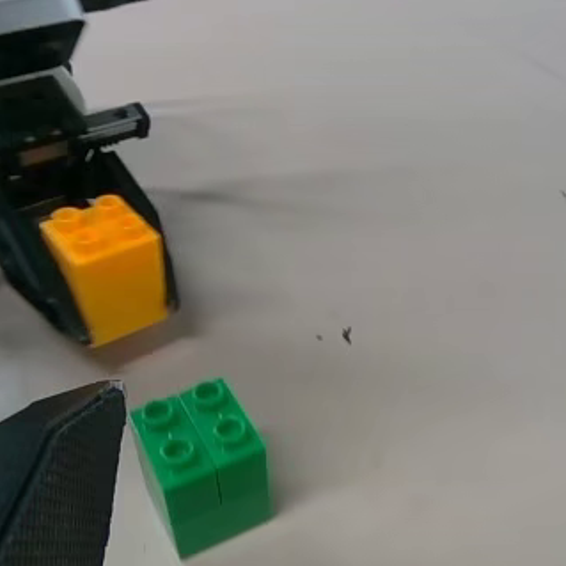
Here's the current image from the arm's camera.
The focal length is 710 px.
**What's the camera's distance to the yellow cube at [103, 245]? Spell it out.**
Twenty-three centimetres.

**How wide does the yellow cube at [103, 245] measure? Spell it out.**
Three centimetres.

